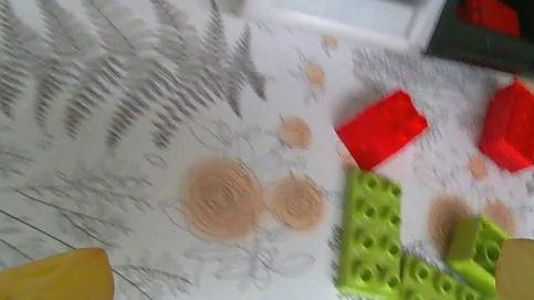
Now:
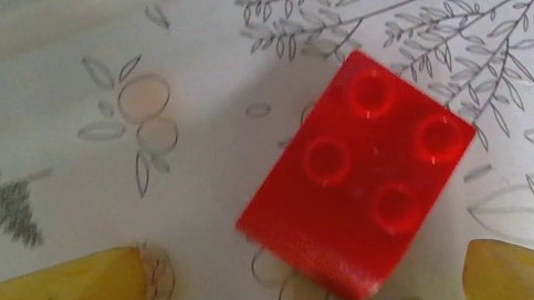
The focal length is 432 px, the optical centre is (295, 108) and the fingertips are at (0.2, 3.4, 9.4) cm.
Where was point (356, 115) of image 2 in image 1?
[399, 106]
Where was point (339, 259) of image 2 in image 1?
[381, 142]
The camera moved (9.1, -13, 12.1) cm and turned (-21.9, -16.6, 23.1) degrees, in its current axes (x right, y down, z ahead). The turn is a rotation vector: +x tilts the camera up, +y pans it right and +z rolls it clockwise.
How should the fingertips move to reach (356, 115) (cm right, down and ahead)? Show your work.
Match in image 1: (399, 106)
Lens distortion: small
With the camera's turn undone = (399, 106) rotated by (21.9, 16.6, -23.1) degrees = (513, -159)
Shift in y = -159 - 115 = -274 px
Pixels from centre = -159 - 108 = -267 px
Depth = (focal length × move down - pixels from centre × move ahead) / shift = (432 × (-13) - (-267) × 12.1) / (-274) = (-5616 - (-3230.7)) / (-274) = -2385.3 / (-274) = 8.7 cm
Right of the camera = (x - centre x) × depth / focal length = (356 - 295) × 8.7 / 432 = 1.2 cm
Down from the camera = (y - centre y) × depth / focal length = (115 - 108) × 8.7 / 432 = 0.1 cm
Offset = (right, down, depth) - fingertips = (1.2, 0.1, 8.7) - (0.2, 3.4, 9.4) = (1.0, -3.3, -0.7) cm
Is that point where the fingertips would close? no
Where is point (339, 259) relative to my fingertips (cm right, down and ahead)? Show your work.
Match in image 1: (381, 142)
Lens distortion: small
With the camera's turn undone = (381, 142) rotated by (21.9, 16.6, -23.1) degrees = (503, -103)
Shift in y = -103 - 259 = -362 px
Pixels from centre = -103 - 108 = -211 px
Depth = (focal length × move down - pixels from centre × move ahead) / shift = (432 × (-13) - (-211) × 12.1) / (-362) = (-5616 - (-2553.1)) / (-362) = -3062.9 / (-362) = 8.5 cm
Right of the camera = (x - centre x) × depth / focal length = (339 - 295) × 8.5 / 432 = 0.9 cm
Down from the camera = (y - centre y) × depth / focal length = (259 - 108) × 8.5 / 432 = 3.0 cm
Offset = (right, down, depth) - fingertips = (0.9, 3.0, 8.5) - (0.2, 3.4, 9.4) = (0.7, -0.4, -0.9) cm
Is that point where the fingertips would close? yes
